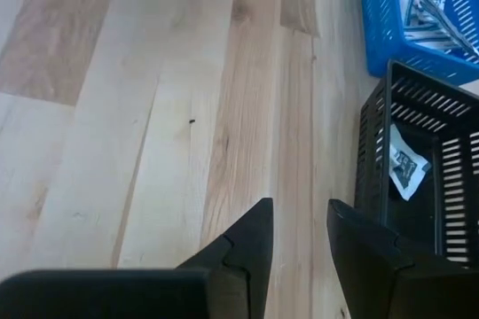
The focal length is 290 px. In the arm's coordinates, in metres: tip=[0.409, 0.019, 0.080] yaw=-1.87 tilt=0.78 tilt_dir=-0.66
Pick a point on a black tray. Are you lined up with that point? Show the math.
Black tray: at (433, 168)
Going straight down, the gripper lands at: (244, 235)
Offset right in the image ~ 0.170 m
Offset up in the image ~ 0.063 m
Image right, in the arm's axes = (cos(yaw), sin(yaw)) = (cos(-1.87), sin(-1.87)) = (-0.295, -0.956)
Image up, in the arm's axes = (-sin(yaw), cos(yaw)) = (0.956, -0.295)
Move = offset right * image right + offset up * image up = 0.170 * (-0.295, -0.956) + 0.063 * (0.956, -0.295) = (0.010, -0.181) m
Goal = tip + move = (0.409, 0.019) + (0.010, -0.181) = (0.419, -0.162) m
Length of the move = sqrt(0.010**2 + (-0.181)**2) = 0.181 m
Lined up (within 0.02 m)? 0.181 >= 0.02, so no
